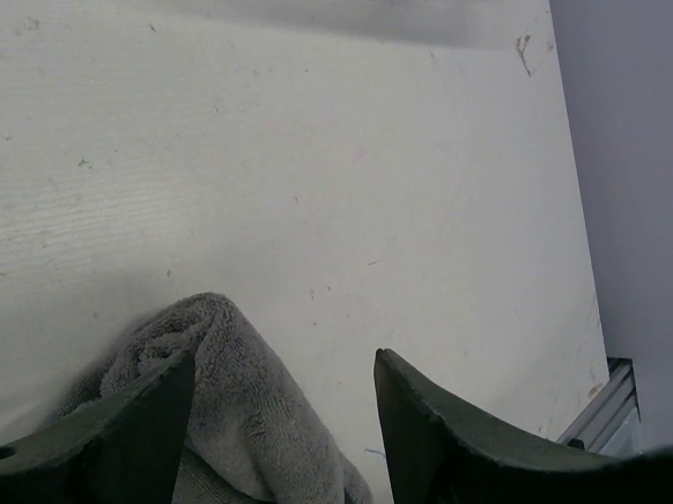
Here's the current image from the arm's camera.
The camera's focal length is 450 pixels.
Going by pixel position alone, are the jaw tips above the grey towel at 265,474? Yes.
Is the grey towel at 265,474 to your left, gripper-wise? Yes.
